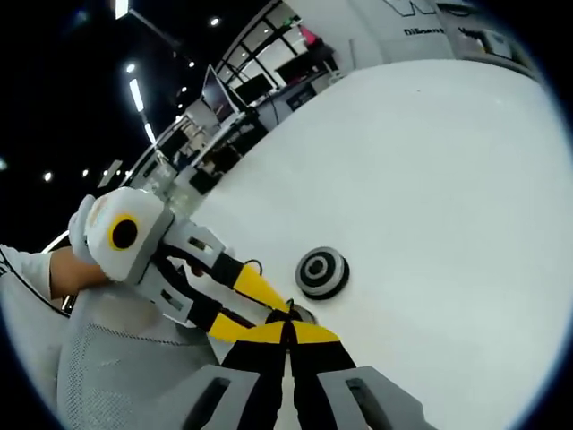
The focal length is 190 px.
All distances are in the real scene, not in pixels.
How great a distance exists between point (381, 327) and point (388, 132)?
267 millimetres

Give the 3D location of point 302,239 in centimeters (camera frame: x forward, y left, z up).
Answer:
(20.3, -1.4, -1.3)

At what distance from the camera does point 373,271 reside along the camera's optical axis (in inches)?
5.34

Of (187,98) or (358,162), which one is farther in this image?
(187,98)

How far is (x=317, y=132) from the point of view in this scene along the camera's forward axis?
1.231ft

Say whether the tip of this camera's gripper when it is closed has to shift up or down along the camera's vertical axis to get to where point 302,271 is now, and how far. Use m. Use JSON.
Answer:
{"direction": "up", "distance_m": 0.026}

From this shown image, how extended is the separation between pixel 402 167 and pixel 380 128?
0.395 feet

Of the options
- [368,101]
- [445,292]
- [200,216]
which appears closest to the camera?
[445,292]

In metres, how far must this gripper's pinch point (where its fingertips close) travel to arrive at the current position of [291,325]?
0.029

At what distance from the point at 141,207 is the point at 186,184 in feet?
12.850

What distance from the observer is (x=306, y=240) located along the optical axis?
19.8 centimetres

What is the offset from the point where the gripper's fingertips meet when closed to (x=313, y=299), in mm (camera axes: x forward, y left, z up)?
(24, -17, 2)

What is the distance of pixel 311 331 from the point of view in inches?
3.44

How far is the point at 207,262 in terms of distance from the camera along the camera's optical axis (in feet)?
0.438

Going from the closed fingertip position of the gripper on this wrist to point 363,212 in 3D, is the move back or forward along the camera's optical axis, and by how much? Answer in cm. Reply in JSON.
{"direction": "forward", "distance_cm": 5.2}

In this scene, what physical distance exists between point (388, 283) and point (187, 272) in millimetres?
332

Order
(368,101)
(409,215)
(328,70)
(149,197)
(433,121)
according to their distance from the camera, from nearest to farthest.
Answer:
(149,197)
(409,215)
(433,121)
(368,101)
(328,70)

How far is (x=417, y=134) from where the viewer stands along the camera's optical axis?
0.194 metres

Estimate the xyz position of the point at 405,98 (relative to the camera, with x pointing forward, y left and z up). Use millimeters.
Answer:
(276, -249, 279)

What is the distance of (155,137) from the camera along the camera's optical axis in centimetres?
382.2

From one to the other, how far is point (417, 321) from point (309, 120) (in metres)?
0.521

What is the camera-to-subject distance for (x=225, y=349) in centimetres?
16.3

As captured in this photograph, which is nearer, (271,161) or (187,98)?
(271,161)

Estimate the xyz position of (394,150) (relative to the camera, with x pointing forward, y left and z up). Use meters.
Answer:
(0.204, -0.138, 0.102)

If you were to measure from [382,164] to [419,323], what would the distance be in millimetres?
181

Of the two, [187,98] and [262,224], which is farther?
[187,98]

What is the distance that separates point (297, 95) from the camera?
1.760 m
